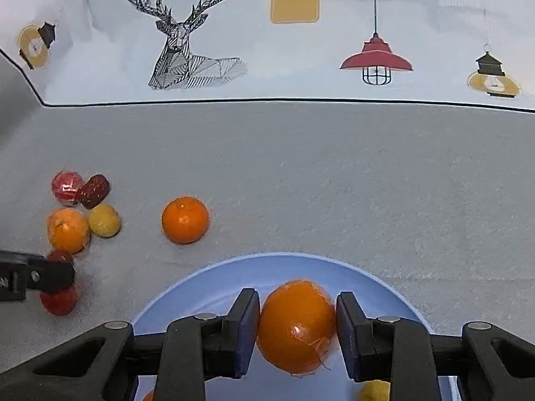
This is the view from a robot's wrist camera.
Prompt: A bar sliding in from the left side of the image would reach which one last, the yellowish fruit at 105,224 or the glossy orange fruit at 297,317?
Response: The glossy orange fruit.

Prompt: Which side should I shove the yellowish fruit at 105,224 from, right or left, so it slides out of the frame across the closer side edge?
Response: Right.

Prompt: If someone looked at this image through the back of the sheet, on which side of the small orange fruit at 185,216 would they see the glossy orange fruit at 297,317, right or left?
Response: Left.

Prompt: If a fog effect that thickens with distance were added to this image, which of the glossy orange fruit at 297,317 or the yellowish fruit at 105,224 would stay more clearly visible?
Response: The glossy orange fruit.

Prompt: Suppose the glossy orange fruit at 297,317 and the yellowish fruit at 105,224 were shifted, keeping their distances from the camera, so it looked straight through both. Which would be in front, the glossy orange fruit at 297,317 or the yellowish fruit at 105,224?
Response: The glossy orange fruit.

